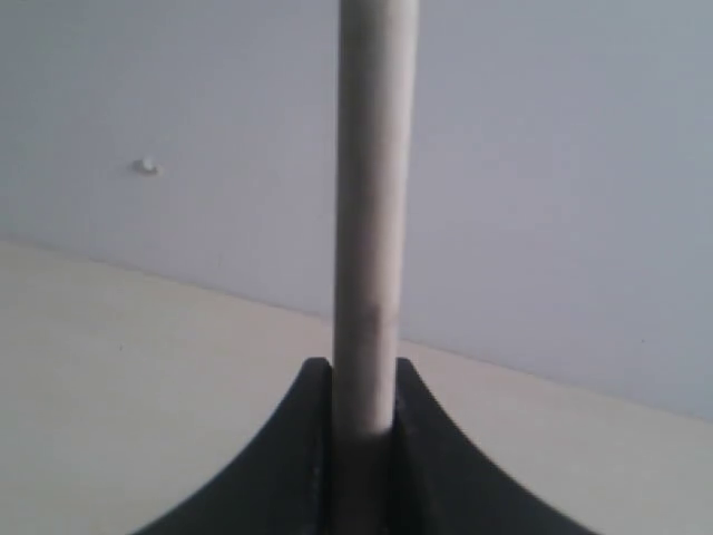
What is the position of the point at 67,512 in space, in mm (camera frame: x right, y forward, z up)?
(-183, 353, -170)

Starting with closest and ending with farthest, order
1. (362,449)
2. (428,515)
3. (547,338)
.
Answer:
(428,515) → (362,449) → (547,338)

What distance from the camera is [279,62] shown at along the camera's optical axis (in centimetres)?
47.5

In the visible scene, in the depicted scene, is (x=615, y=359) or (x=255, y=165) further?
(x=615, y=359)

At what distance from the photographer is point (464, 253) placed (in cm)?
55.1

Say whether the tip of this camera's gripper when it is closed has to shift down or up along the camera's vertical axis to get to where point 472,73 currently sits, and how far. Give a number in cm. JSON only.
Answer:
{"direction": "up", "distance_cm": 17.9}

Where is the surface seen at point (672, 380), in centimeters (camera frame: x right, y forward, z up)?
(35.2, 61.5, -14.9)

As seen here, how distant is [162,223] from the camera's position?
0.559 meters

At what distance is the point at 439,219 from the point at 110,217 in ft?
1.086

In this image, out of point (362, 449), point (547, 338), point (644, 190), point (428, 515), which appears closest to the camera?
point (428, 515)

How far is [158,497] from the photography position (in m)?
0.377

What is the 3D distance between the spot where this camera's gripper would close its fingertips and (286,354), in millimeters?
428

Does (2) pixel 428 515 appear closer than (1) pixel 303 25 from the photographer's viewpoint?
Yes

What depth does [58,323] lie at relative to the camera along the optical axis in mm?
499

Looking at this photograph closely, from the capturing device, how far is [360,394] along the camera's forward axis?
3.38 inches

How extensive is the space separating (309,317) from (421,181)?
0.198 m

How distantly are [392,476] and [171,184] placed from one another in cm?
49.3

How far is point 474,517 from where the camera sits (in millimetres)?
64

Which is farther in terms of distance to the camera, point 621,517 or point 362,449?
point 621,517

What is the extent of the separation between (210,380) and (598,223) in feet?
1.275

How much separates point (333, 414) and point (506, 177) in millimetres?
453

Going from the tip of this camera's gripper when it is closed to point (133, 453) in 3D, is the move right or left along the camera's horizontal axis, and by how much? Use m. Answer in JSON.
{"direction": "left", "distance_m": 0.160}

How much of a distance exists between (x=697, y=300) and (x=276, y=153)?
0.447 m

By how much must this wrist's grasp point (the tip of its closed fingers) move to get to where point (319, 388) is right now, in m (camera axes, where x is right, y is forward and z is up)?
(-0.006, -0.020, 0.006)

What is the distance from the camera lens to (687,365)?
60.4 centimetres

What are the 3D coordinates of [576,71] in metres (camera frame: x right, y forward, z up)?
(0.186, 0.466, 0.147)

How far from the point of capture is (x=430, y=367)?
0.579m
